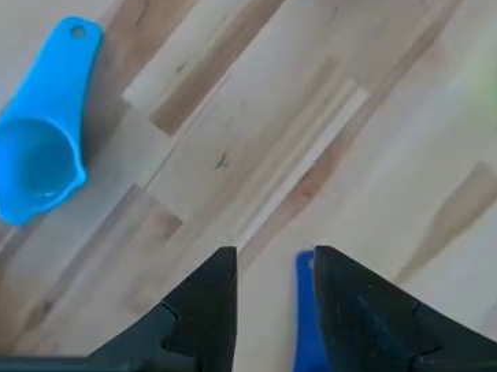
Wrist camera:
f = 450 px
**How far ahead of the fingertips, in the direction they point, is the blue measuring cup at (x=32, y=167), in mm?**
About 190 millimeters.

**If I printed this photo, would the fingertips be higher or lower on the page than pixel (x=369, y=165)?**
Lower.

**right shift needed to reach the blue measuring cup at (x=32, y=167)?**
No.

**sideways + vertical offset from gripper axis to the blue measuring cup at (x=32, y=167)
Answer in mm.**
Left: 152 millimeters / down: 32 millimeters.

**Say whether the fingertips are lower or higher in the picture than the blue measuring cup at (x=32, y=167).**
Lower.

